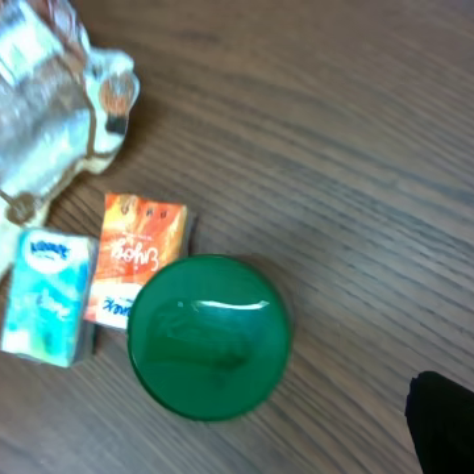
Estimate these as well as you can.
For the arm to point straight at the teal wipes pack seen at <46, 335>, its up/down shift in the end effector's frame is 8.1 centimeters down.
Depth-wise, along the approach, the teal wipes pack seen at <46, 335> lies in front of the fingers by 12.5 centimeters.
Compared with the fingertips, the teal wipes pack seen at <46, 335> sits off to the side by 9.1 centimeters left.
